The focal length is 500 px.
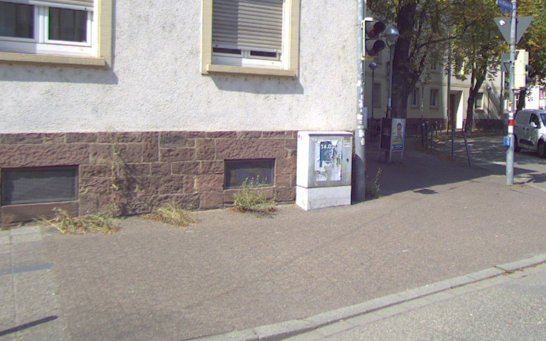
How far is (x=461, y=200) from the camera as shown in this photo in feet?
27.3

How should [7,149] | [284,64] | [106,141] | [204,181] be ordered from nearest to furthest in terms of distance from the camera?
[7,149] < [106,141] < [204,181] < [284,64]

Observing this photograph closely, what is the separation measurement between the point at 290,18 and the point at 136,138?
281 cm

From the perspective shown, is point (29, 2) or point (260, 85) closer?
point (29, 2)

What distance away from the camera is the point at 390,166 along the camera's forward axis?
12.5 metres

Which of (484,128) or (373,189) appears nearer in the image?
(373,189)

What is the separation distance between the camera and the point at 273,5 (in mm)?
7284

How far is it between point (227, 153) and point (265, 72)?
1.28 metres

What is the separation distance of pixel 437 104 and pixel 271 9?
37.7 m

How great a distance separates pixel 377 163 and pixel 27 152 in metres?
9.00

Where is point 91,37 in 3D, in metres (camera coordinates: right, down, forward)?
(-2.27, -1.60, 6.22)

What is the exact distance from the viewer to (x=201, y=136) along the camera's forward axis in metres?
6.80

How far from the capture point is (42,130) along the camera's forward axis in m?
5.89

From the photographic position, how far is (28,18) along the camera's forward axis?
241 inches

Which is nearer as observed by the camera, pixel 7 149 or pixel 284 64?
pixel 7 149

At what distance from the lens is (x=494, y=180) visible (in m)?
11.5

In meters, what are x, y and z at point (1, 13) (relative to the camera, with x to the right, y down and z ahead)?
(-3.20, -1.79, 5.90)

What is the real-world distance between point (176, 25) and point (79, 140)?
1.86 meters

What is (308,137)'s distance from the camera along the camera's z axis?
287 inches

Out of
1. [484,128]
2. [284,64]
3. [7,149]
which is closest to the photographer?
[7,149]

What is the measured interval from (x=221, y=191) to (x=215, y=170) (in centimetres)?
29

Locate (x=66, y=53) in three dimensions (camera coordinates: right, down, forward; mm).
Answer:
(-2422, -1322, 5877)

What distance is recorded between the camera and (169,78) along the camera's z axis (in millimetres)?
6546
